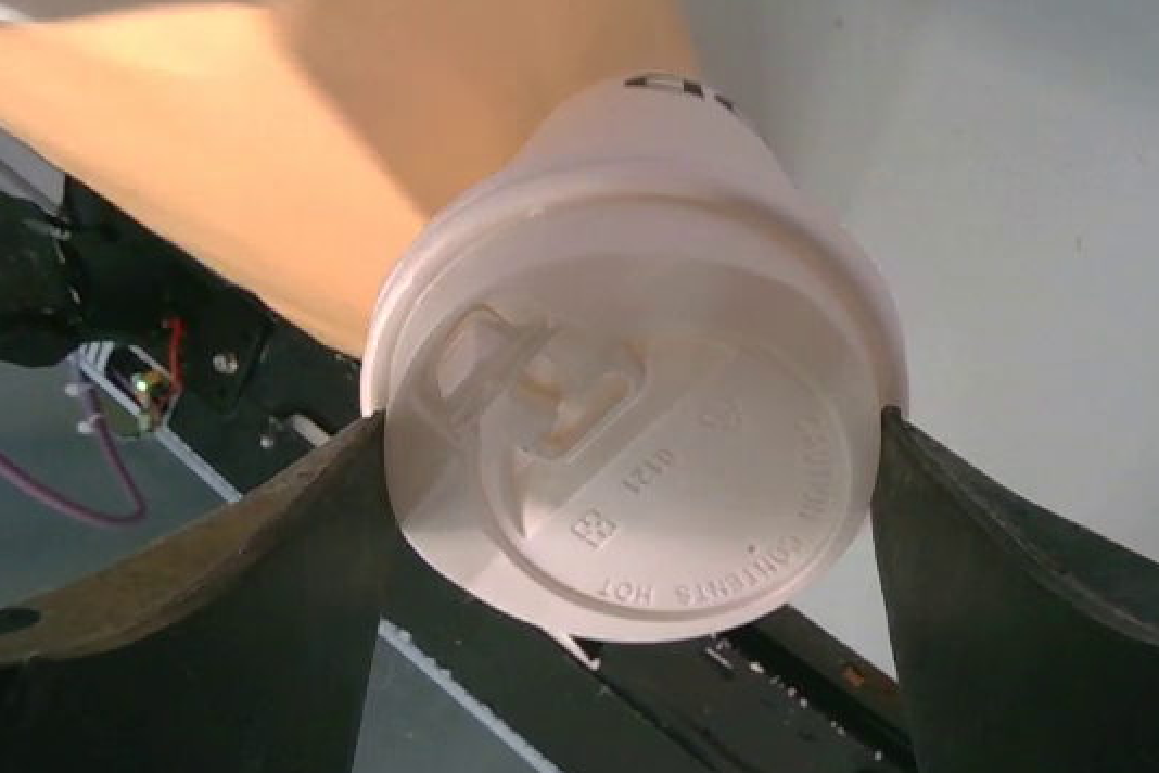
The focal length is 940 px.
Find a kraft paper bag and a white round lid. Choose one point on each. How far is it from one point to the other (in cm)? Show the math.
Kraft paper bag: at (289, 111), depth ≈ 21.1 cm
White round lid: at (621, 370), depth ≈ 13.8 cm
Gap in the image plane ≈ 9.5 cm
Depth gap = 21.1 − 13.8 = 7.3 cm
Straight-line distance = √(gap in the image plane² + depth gap²) = √(9.5² + 7.3²) = 12.0 cm
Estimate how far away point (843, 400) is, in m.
0.138
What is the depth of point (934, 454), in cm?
12.3
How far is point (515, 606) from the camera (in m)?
0.155
